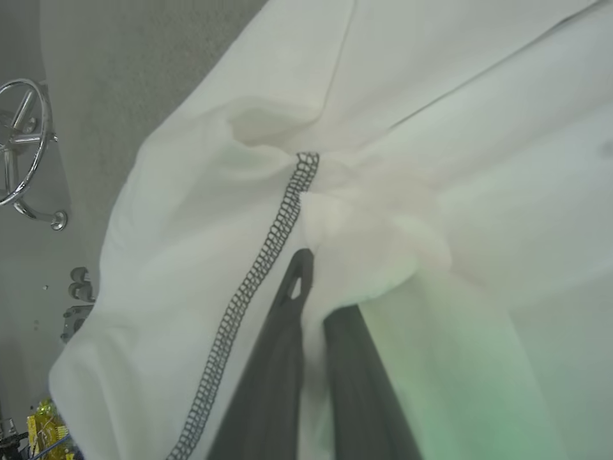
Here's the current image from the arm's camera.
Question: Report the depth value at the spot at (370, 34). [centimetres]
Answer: 12.2

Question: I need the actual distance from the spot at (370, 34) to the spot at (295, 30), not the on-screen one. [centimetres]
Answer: 3.1

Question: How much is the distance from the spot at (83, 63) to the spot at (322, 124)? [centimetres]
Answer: 18.4

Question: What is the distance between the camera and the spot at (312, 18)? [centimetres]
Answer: 12.9

